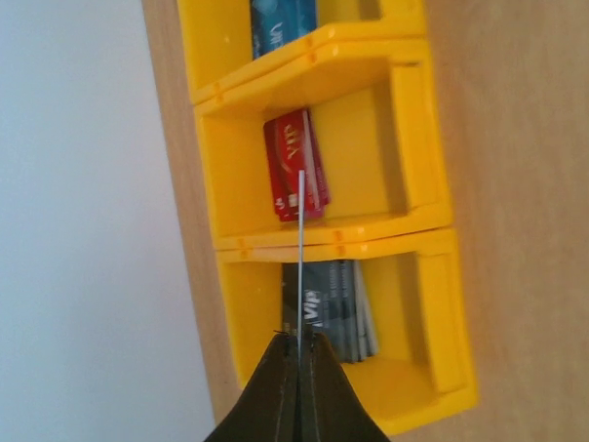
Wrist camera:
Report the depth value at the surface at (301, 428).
64 mm
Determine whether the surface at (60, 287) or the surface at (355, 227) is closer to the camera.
the surface at (355, 227)
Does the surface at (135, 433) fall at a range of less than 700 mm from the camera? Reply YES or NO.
YES
